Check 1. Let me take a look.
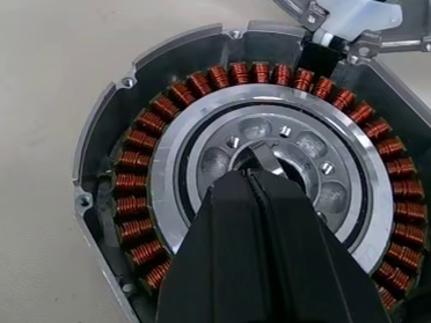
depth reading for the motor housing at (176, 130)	11.7 cm
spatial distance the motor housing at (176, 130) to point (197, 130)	0.5 cm
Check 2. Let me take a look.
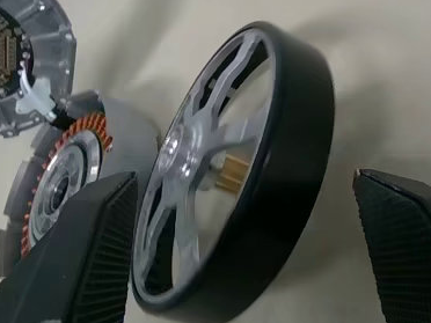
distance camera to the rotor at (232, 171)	11.6 cm
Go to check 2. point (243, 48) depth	12.6 cm
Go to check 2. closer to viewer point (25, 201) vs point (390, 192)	point (390, 192)
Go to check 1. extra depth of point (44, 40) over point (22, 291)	3.7 cm
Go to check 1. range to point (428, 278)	10.7 cm
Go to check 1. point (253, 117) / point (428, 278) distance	5.5 cm
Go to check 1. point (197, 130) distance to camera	11.7 cm
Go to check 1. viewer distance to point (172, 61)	12.5 cm
